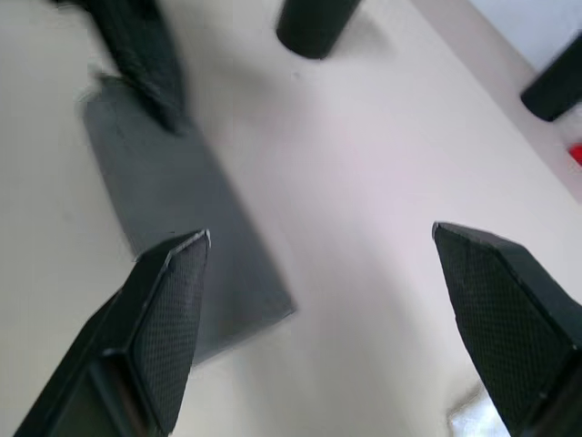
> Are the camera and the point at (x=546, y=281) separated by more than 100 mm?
no
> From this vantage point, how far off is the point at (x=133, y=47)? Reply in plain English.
I'd estimate 159 mm.
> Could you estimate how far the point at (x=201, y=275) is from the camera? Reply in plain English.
Roughly 94 mm from the viewpoint.
